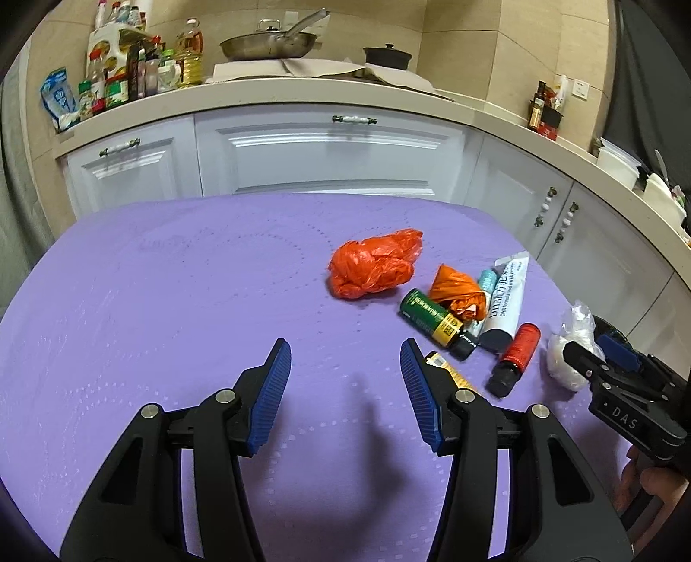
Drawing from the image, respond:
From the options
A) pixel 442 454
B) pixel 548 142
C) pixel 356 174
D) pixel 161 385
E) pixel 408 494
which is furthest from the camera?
pixel 356 174

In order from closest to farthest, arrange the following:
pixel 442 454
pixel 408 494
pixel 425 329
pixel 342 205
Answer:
pixel 442 454 → pixel 408 494 → pixel 425 329 → pixel 342 205

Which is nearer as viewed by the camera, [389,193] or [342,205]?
[342,205]

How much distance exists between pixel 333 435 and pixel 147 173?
677 millimetres

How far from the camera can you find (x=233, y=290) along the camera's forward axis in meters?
0.220

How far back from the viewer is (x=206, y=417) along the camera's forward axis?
6.3cm

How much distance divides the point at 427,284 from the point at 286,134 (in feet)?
1.743

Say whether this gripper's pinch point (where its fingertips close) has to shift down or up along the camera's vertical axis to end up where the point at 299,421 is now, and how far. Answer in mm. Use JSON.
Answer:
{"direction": "down", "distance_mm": 52}

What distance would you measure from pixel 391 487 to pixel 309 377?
0.090m

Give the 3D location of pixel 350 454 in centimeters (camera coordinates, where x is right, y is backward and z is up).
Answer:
(0.2, -13.3, -10.3)

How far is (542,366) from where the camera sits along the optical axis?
0.606 ft

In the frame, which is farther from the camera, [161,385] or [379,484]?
[161,385]

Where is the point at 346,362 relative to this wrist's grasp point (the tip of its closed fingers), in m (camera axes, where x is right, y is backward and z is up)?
(-0.001, -0.051, -0.023)

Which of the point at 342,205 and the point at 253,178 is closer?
the point at 342,205

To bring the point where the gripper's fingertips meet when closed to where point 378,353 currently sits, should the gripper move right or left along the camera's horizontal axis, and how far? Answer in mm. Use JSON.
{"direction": "right", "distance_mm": 23}

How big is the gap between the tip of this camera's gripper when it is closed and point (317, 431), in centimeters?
6.1

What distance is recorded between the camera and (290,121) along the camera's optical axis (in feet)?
1.794

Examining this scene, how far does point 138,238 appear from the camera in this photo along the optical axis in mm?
259

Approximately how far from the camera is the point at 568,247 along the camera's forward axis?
0.495 m

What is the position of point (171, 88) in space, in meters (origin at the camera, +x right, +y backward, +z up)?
(-0.477, -0.462, 0.518)

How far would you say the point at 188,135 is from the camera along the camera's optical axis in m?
0.468

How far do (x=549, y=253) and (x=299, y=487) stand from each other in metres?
0.739

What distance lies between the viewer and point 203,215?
310 mm

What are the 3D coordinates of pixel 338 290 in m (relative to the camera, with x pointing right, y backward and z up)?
(-0.007, -0.219, -0.009)

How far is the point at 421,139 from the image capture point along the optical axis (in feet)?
2.283

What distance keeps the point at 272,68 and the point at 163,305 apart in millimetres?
692

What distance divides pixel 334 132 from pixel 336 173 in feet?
0.390
